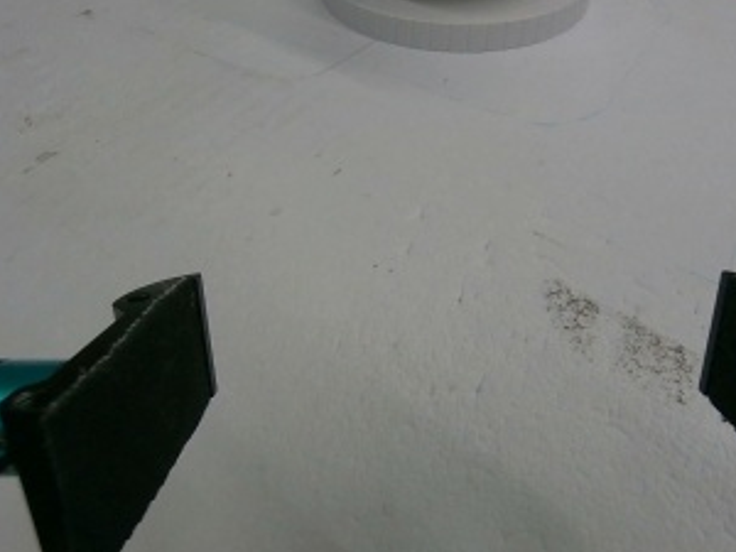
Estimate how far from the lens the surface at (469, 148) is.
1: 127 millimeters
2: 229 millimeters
2
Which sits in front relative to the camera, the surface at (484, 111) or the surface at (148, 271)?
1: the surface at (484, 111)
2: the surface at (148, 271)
2
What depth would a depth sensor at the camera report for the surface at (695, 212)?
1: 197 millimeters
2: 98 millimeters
1
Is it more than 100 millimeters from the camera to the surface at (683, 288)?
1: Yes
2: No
1
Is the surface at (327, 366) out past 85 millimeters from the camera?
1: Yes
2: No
1
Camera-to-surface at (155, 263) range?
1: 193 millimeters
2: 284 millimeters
1
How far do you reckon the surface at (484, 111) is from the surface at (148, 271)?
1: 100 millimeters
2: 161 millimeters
2
